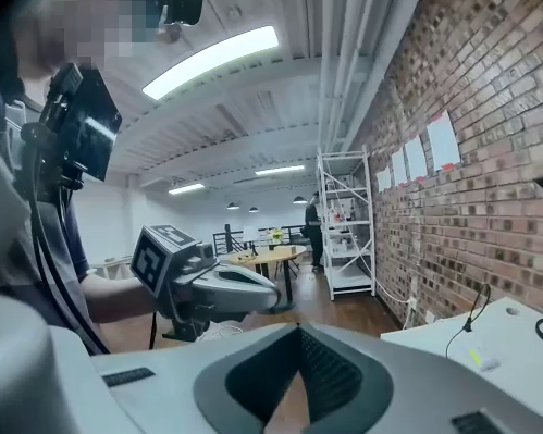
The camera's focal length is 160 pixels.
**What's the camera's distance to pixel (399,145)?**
1.07m

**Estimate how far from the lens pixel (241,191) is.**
4.75m

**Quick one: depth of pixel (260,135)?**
3.33m

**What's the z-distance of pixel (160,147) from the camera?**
3.23m

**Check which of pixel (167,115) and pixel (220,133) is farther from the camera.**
pixel (220,133)

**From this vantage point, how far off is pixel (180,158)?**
3.80m

